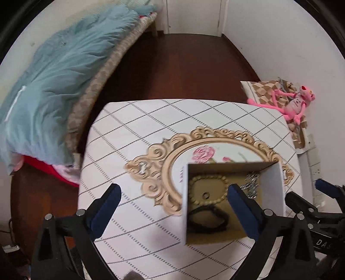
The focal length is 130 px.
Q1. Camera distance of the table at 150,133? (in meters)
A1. 0.289 m

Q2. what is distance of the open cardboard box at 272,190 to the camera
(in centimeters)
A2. 18.7 cm

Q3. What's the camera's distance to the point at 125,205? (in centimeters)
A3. 22.7 cm

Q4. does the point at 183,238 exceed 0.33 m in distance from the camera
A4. no

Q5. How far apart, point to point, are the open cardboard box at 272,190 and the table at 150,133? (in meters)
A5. 0.281 m

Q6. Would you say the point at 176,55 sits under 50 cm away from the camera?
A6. no

